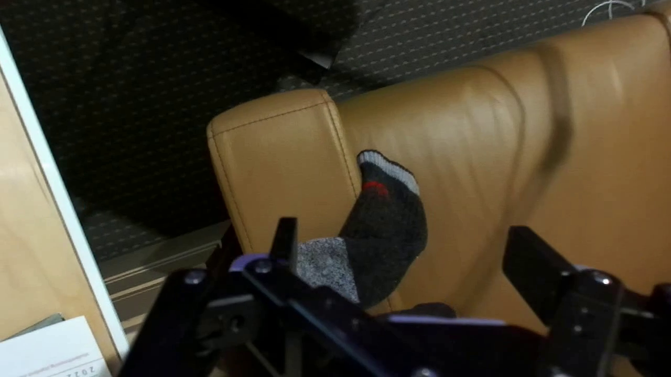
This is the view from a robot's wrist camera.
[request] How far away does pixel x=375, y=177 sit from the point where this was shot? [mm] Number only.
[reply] 316
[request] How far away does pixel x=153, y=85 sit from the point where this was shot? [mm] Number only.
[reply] 931
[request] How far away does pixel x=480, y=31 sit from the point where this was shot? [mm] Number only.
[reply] 1034
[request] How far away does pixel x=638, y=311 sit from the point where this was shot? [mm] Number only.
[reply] 112
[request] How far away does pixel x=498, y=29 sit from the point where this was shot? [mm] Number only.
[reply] 1042
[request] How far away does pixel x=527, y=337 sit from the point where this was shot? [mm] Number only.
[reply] 92
